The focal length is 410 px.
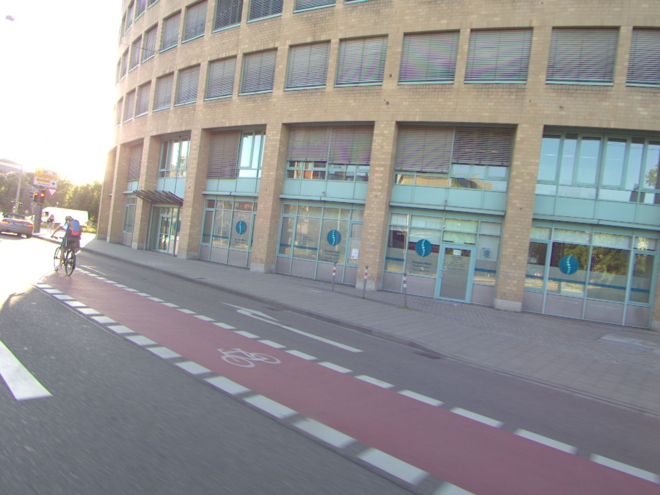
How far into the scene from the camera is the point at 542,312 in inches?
597

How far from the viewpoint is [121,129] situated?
2977 cm

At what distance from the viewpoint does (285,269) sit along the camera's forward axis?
19.4 metres

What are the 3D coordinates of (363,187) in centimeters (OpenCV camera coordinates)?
(147, -250, 1783)

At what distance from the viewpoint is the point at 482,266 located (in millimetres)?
15910

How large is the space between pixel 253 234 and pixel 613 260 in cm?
1687

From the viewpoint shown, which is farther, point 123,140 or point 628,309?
point 123,140

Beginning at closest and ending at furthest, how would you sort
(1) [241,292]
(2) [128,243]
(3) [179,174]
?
(1) [241,292] → (3) [179,174] → (2) [128,243]

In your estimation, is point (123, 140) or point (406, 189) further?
point (123, 140)

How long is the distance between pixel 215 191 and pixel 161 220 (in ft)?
17.4

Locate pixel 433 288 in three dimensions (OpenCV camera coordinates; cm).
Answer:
(423, 160, 1644)

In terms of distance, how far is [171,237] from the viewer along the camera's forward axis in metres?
24.4

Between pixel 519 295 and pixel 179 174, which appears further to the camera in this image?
pixel 179 174

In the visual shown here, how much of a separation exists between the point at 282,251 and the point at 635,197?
51.5 ft

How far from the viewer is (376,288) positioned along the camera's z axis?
16.6 metres

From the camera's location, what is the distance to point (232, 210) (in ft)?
70.0

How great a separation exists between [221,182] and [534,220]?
15.4 m

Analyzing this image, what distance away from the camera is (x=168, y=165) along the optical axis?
2558 cm

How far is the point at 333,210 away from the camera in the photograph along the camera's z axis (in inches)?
751

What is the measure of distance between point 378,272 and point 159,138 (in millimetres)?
17407

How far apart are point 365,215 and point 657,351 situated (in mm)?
10454

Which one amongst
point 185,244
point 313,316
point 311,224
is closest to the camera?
point 313,316

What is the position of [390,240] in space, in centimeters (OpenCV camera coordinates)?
(277, -32, 1858)
